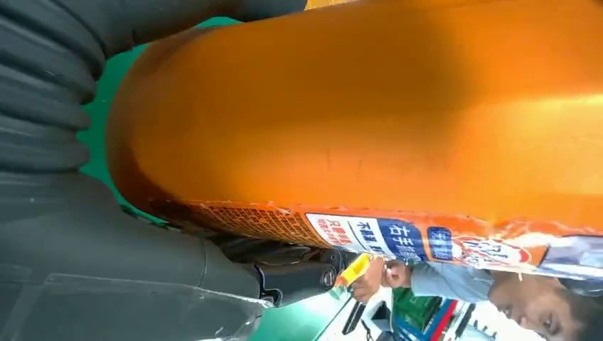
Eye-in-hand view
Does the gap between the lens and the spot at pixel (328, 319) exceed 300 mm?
yes
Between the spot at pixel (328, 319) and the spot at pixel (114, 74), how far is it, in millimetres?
~656 mm
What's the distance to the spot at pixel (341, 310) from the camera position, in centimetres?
Around 73.5 cm.
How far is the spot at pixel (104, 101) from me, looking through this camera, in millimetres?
It's 227 mm away.
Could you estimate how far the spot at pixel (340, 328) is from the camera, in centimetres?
It's 78.2 cm away.
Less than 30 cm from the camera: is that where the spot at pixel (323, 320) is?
no
